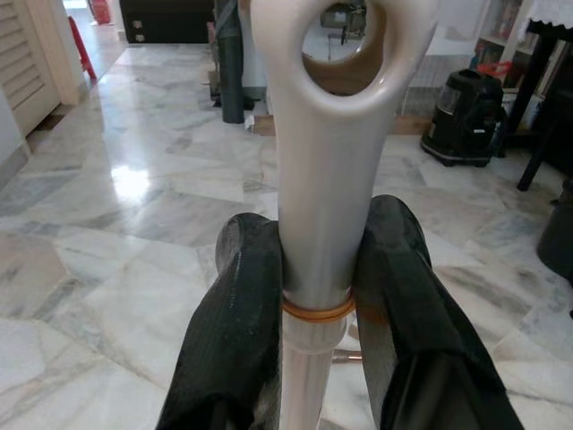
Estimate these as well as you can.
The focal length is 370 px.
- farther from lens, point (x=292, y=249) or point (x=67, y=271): point (x=67, y=271)
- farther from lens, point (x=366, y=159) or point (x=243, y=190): point (x=243, y=190)
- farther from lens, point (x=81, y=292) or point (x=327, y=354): point (x=81, y=292)
